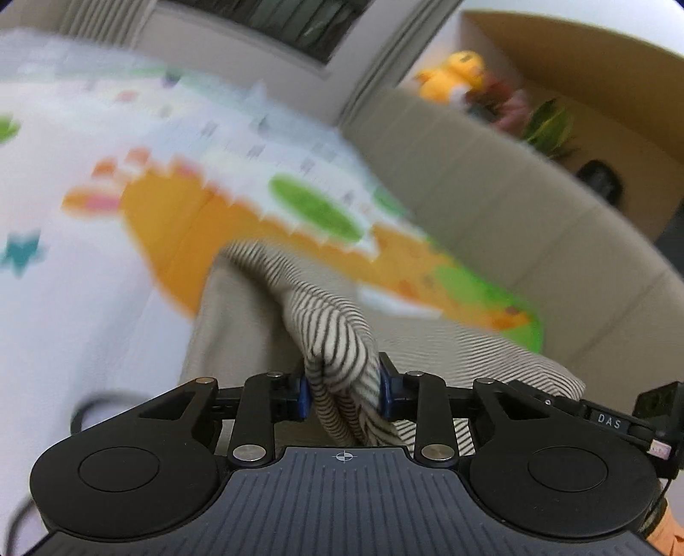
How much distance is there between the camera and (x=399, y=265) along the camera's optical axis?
479 millimetres

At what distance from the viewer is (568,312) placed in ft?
1.461

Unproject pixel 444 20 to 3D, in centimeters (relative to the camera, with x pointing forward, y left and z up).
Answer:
(106.5, -47.1, 123.2)

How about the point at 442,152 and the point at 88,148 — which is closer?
the point at 88,148

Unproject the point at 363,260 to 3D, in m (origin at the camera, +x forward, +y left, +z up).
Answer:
(0.423, -0.025, 0.030)

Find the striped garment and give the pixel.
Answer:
[338, 342]

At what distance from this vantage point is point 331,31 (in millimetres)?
1677

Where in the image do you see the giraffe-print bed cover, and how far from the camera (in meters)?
[86, 278], 0.166 meters

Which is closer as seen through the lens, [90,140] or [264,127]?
[90,140]

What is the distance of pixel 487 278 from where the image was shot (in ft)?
1.963

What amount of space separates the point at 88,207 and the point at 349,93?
6.850 ft

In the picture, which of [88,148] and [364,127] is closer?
[88,148]

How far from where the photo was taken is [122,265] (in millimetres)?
193

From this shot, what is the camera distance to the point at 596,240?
42.9 centimetres

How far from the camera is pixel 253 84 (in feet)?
5.595

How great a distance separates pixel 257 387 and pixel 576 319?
537 mm

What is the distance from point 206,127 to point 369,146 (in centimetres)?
74.0

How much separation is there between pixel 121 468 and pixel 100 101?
0.591 m

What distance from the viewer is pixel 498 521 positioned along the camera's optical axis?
0.126 feet
